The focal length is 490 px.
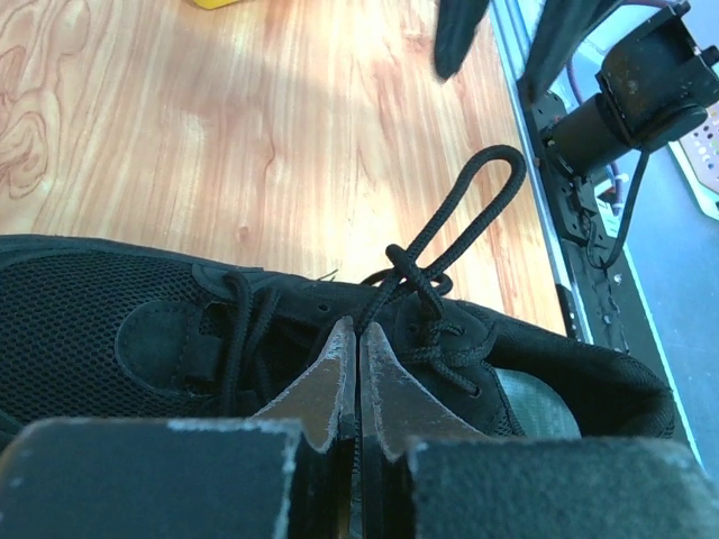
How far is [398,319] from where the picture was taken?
0.159m

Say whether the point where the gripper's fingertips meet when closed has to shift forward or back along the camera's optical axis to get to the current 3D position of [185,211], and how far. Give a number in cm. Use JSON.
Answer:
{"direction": "forward", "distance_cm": 9.1}

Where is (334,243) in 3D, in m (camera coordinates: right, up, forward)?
(-0.015, 0.015, 0.283)

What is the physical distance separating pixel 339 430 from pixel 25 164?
0.207 metres

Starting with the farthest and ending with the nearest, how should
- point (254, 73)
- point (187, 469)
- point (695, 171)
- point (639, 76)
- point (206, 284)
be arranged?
point (695, 171)
point (639, 76)
point (254, 73)
point (206, 284)
point (187, 469)

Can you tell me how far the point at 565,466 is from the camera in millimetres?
33

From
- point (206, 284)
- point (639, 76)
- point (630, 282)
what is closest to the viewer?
point (206, 284)

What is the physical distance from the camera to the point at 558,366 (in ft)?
0.686

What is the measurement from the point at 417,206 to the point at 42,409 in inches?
10.24

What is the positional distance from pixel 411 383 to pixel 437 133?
1.077ft

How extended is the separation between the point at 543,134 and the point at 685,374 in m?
0.267

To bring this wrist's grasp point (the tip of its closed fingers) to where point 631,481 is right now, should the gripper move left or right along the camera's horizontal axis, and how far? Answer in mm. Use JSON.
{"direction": "right", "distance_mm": 18}

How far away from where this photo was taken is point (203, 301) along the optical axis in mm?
149

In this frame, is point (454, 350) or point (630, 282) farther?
point (630, 282)

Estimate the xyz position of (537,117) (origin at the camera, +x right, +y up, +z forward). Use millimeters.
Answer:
(180, 154, 490)

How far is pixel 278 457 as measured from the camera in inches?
1.29

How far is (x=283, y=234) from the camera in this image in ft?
0.875

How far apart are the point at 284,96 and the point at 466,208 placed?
15.6cm

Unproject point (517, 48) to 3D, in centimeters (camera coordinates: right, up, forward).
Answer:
(18.4, 25.8, 56.4)

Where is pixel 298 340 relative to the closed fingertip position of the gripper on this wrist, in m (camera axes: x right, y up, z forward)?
(-0.019, -0.003, 0.001)

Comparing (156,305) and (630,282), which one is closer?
(156,305)

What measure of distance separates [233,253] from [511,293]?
8.28 inches

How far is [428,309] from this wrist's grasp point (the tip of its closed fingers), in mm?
26

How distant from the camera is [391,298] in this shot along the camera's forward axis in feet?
0.519

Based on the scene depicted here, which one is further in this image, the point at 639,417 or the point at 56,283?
the point at 639,417

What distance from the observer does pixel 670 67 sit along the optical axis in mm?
371

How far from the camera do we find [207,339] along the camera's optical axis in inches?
5.67
